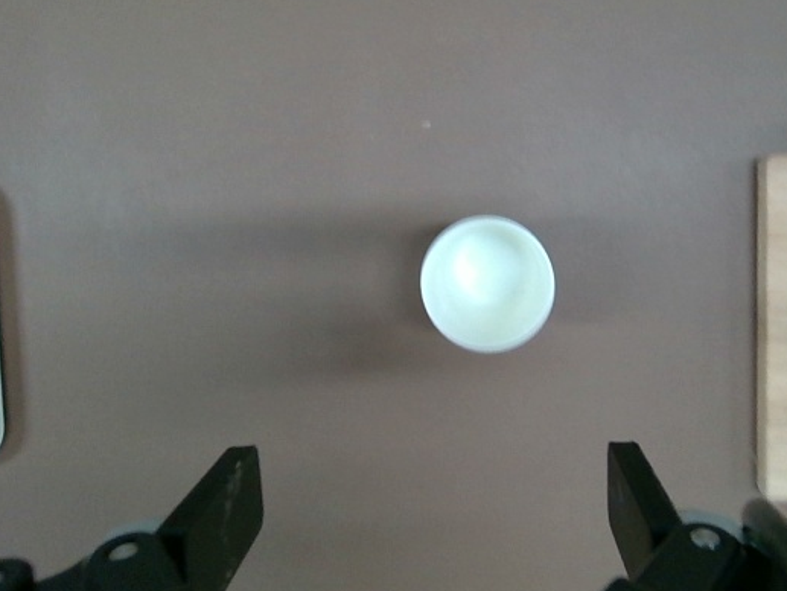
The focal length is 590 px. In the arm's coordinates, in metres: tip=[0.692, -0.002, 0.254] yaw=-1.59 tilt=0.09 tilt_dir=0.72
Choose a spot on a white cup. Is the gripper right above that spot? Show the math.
White cup: at (504, 305)
Where the gripper would land: (471, 320)
Offset right in the picture: about 0.020 m
Offset up in the picture: about 0.007 m
Picture right, in the arm's axes = (cos(yaw), sin(yaw)) = (cos(-1.59), sin(-1.59)) = (-0.019, -1.000)
Picture up, in the arm's axes = (-sin(yaw), cos(yaw)) = (1.000, -0.019)
Move = offset right * picture right + offset up * picture up = 0.020 * (-0.019, -1.000) + 0.007 * (1.000, -0.019) = (0.007, -0.020) m
Goal = tip + move = (0.692, -0.002) + (0.007, -0.020) = (0.699, -0.022) m
Distance to move = sqrt(0.007^2 + (-0.020)^2) = 0.021 m
Lined up (within 0.02 m)? 0.021 >= 0.02, so no
